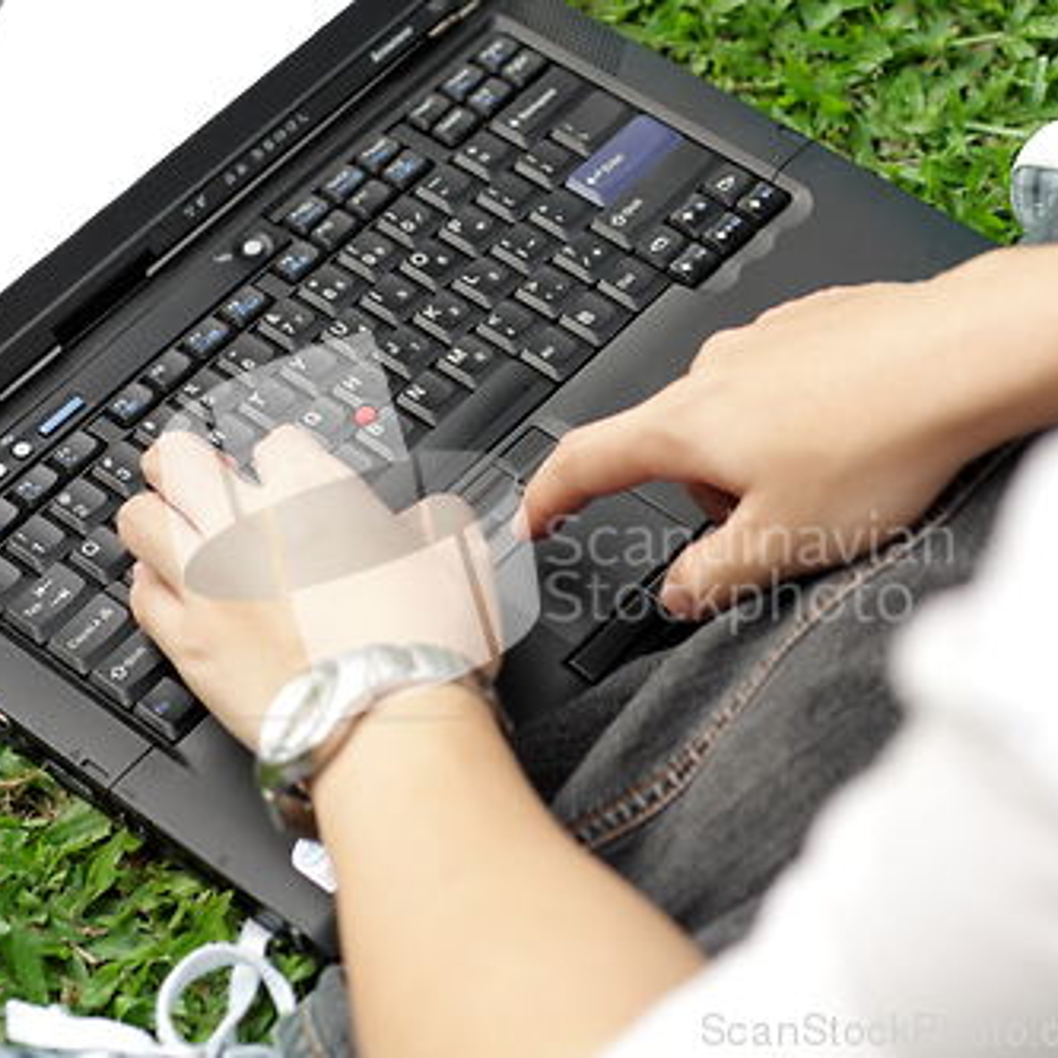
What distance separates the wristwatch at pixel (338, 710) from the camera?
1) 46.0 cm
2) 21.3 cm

1)

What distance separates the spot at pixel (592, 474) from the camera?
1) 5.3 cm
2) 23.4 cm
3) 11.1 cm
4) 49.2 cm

4)

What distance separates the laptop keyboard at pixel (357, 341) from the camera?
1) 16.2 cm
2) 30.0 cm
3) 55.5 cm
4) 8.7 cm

3)

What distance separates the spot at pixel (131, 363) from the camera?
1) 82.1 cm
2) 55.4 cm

2)

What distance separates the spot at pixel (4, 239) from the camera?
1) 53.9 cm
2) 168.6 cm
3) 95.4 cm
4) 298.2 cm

1)

